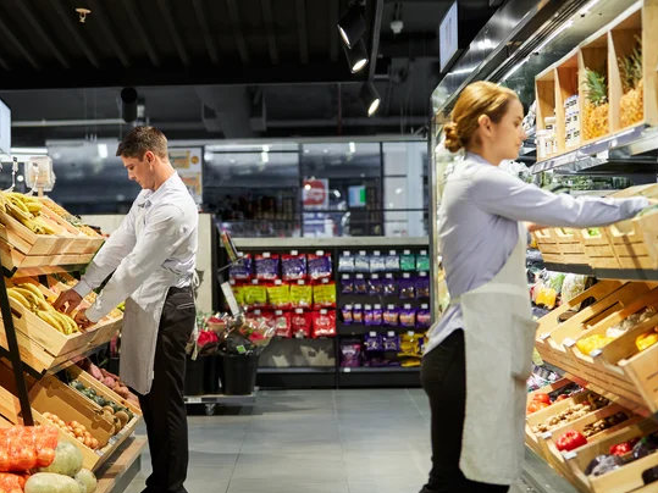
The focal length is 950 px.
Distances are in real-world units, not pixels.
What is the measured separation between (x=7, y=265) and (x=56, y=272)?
107 centimetres

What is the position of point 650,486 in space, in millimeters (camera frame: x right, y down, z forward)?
(978, 732, 2941)

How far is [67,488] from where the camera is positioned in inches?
146

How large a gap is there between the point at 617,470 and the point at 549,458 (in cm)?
77

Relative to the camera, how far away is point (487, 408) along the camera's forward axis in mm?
2756

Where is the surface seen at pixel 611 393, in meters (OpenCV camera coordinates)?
(0.95, 0.50, 3.25)

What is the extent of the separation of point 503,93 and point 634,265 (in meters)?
0.69

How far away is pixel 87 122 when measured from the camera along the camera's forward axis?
672 inches

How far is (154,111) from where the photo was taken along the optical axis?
17.1m

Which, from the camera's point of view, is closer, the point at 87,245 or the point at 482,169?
the point at 482,169

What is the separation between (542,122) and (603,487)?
2.01m

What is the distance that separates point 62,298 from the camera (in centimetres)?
455

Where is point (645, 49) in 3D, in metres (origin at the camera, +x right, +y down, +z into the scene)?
(0.98, -0.61, 3.01)

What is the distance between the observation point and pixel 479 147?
9.61 ft

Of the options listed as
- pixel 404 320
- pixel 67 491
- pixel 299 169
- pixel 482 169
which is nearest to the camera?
pixel 482 169

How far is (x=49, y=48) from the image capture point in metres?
5.96

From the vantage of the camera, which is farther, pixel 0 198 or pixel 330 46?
pixel 330 46

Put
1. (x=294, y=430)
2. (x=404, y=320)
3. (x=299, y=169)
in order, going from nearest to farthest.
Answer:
(x=294, y=430) < (x=404, y=320) < (x=299, y=169)

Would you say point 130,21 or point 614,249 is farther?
point 130,21

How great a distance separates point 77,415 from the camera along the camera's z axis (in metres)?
4.83

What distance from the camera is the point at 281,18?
18.9 feet

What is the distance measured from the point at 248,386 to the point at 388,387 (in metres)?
2.11

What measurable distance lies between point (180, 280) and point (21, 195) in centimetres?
89
